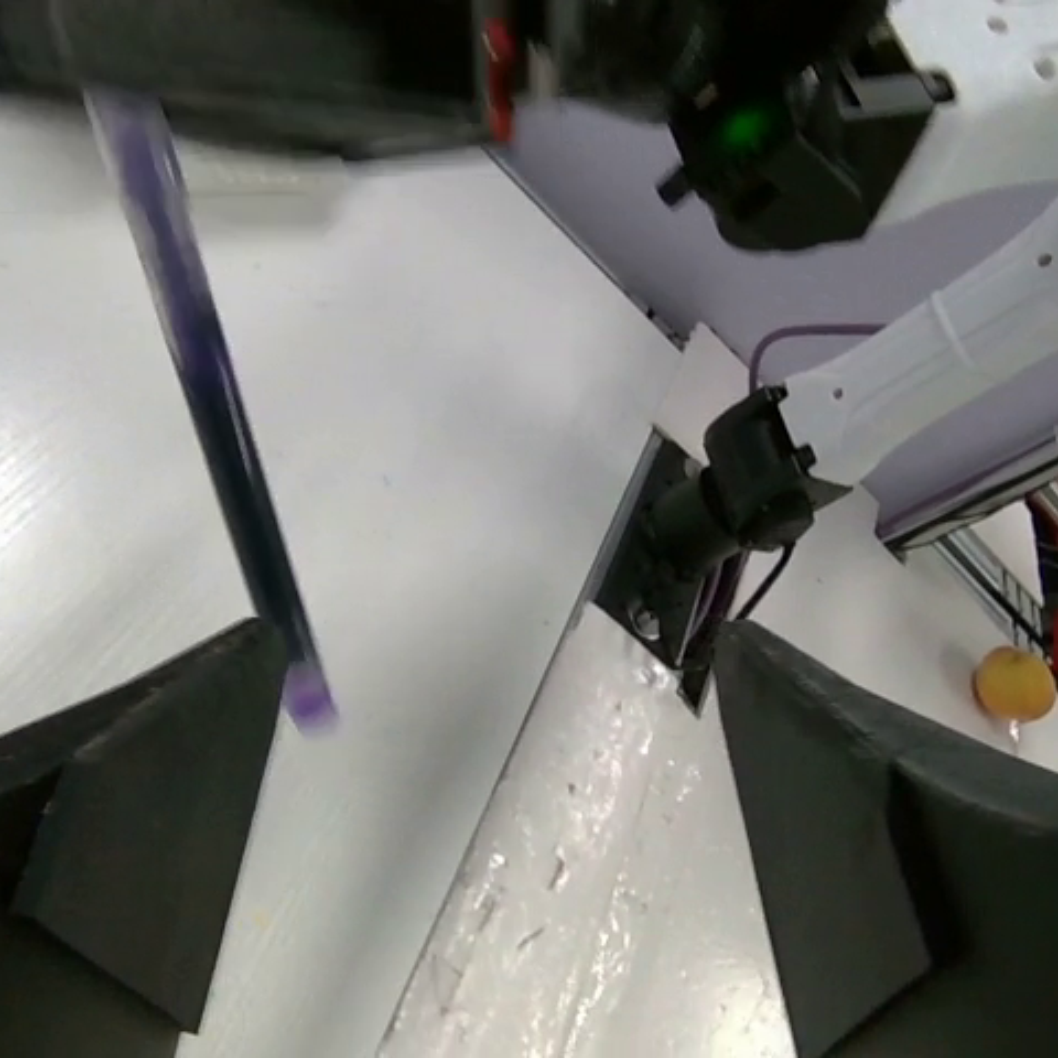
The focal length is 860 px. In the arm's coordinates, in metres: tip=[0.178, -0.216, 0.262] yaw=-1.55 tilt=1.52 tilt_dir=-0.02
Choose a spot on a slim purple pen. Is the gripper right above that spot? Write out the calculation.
Slim purple pen: at (131, 122)
Going straight down, the gripper lands at: (112, 910)
Offset right in the picture: about -0.082 m, after correcting for the viewing angle (in raw pixels, the point is right of the landing spot)
Offset up in the picture: about 0.055 m
Picture right, in the arm's axes = (cos(yaw), sin(yaw)) = (cos(-1.55), sin(-1.55)) = (0.021, -1.000)
Picture up, in the arm's axes = (-sin(yaw), cos(yaw)) = (1.000, 0.021)
Move = offset right * picture right + offset up * picture up = -0.082 * (0.021, -1.000) + 0.055 * (1.000, 0.021) = (0.053, 0.083) m
Goal = tip + move = (0.178, -0.216) + (0.053, 0.083) = (0.231, -0.133) m
Distance to move = sqrt(0.053^2 + 0.083^2) = 0.098 m
Lined up (within 0.02 m)? 0.098 >= 0.02, so no
